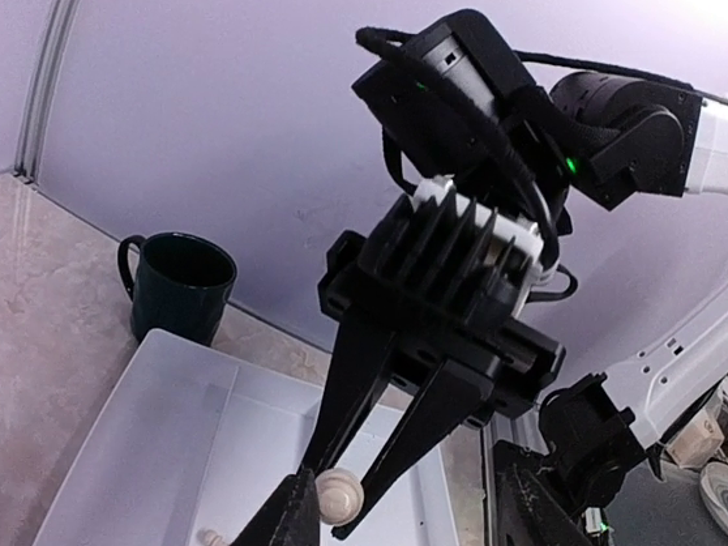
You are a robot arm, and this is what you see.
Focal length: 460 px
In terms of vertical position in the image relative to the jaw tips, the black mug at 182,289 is further up.
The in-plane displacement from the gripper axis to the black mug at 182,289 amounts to 17.4 centimeters to the left and 7.8 centimeters down.
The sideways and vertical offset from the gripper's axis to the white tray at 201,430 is 15.6 centimeters to the left and 16.9 centimeters down.
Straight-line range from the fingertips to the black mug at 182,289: 30.1 centimeters.
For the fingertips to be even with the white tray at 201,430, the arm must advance 16.9 centimeters.
